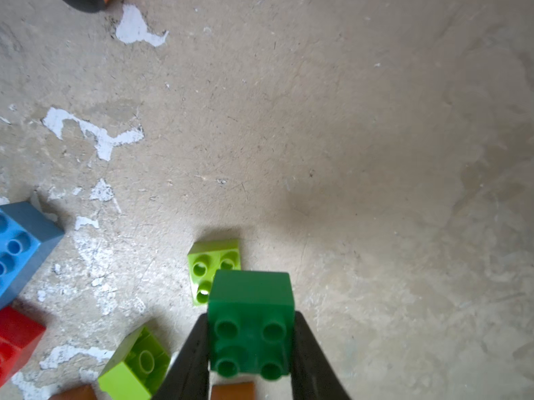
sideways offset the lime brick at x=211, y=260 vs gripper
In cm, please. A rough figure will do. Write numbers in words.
left by two centimetres
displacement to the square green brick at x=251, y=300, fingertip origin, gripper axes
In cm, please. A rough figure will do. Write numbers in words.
right by zero centimetres, up by two centimetres, back by zero centimetres
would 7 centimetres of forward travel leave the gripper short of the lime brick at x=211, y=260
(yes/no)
no
